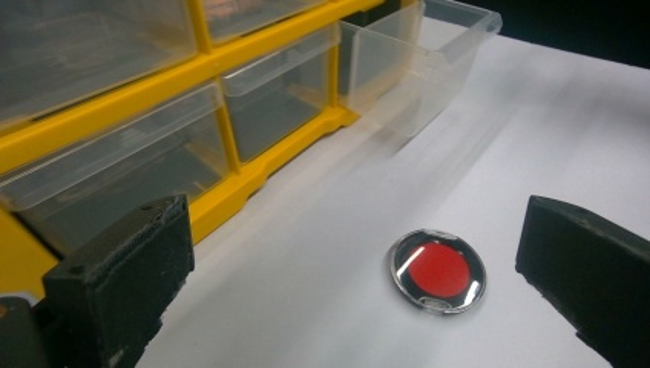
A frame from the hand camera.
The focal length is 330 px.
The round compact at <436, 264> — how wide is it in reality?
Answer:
Around 0.064 m, I'd say.
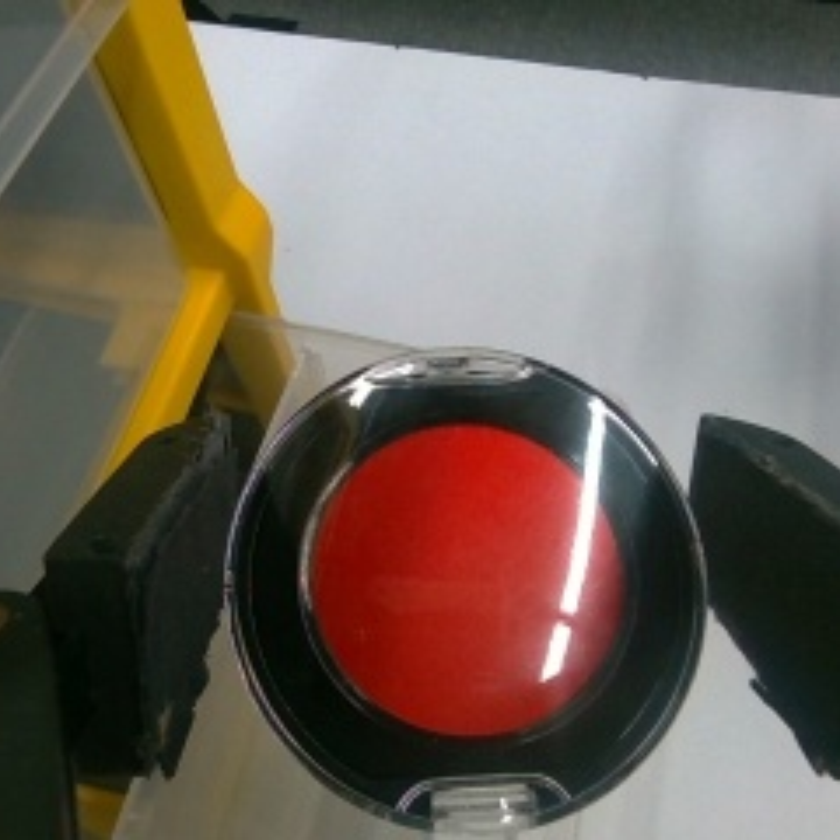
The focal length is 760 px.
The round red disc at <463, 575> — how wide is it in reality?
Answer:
Around 0.033 m, I'd say.
